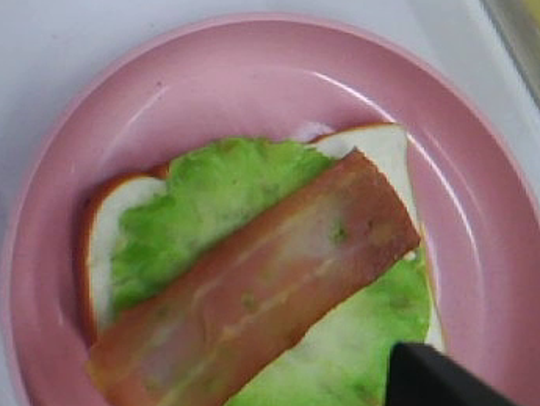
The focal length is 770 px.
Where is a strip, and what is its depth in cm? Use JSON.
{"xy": [182, 351], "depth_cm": 26.0}
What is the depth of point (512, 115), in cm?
34.5
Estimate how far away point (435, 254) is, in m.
0.315
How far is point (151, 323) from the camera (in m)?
0.262
